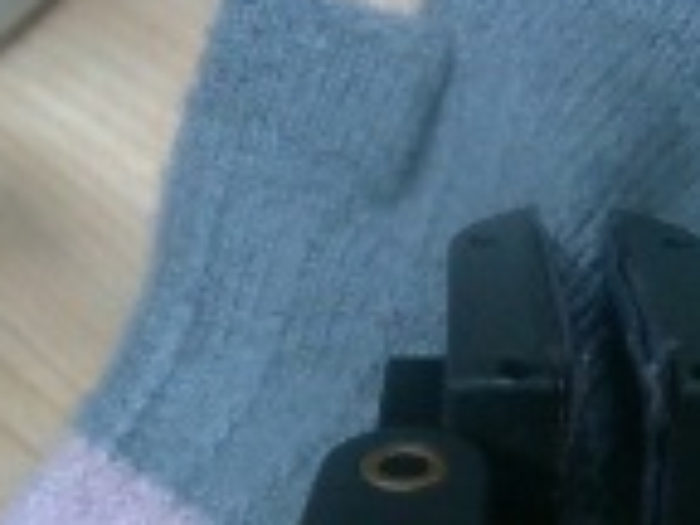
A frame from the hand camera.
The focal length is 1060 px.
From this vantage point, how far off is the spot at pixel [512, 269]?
It's roughly 9.5 cm from the lens.

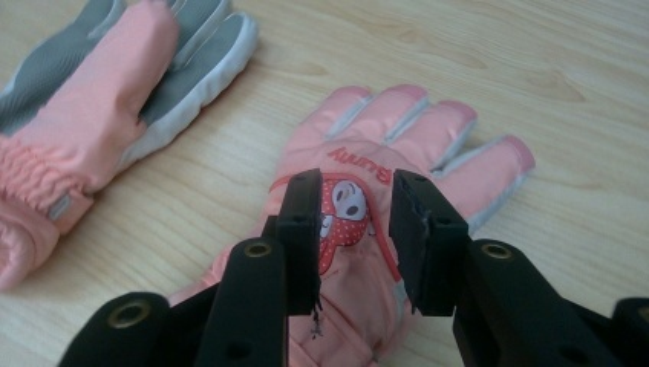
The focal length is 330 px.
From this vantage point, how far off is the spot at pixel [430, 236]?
It's roughly 7.5 cm from the lens.

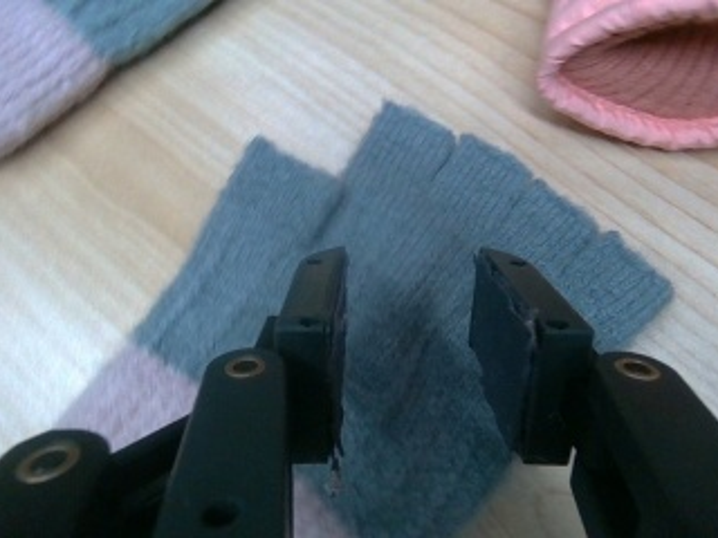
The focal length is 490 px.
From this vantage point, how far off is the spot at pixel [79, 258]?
It's roughly 14.3 cm from the lens.

